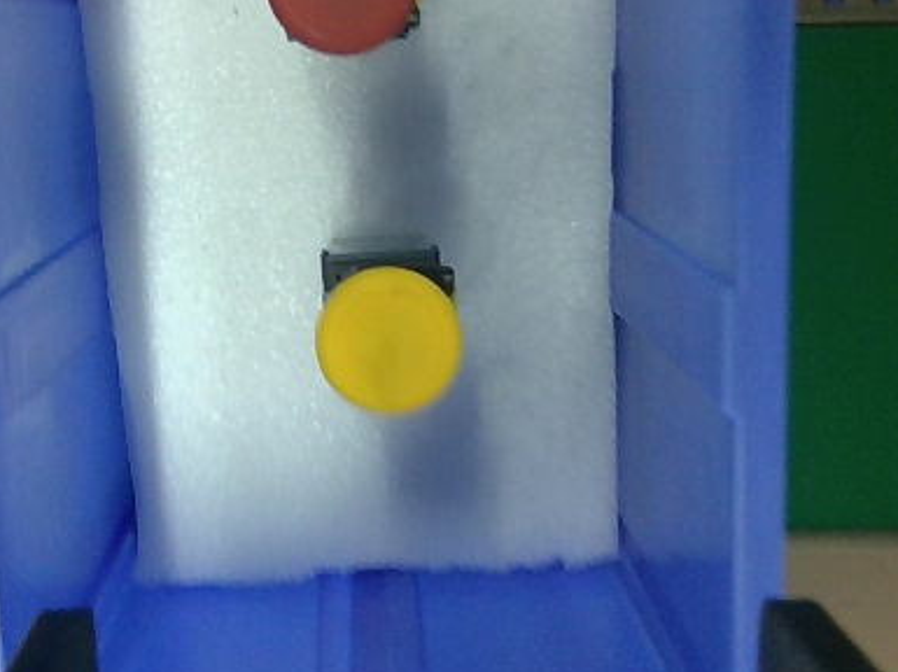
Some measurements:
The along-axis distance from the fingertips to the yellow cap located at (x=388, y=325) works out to 120 mm.
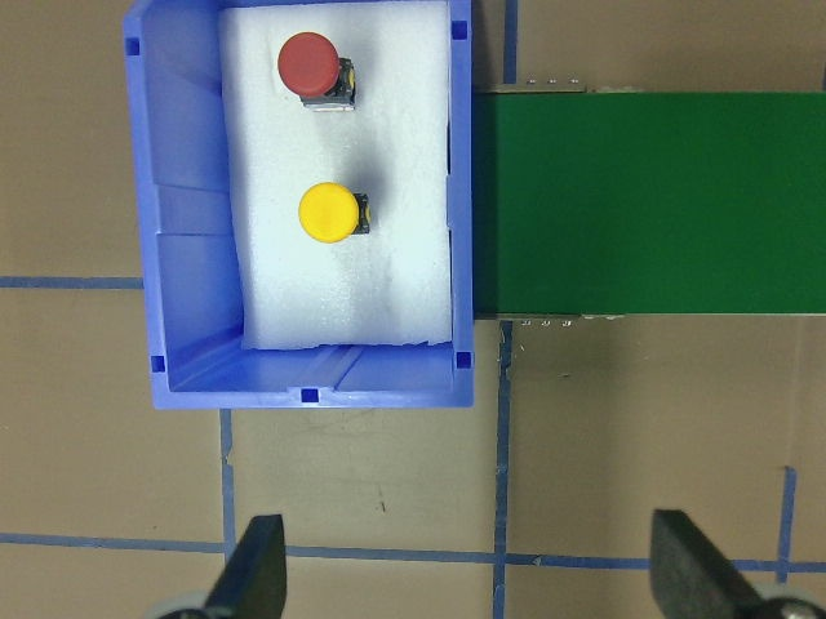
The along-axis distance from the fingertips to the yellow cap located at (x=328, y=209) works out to 231 mm.
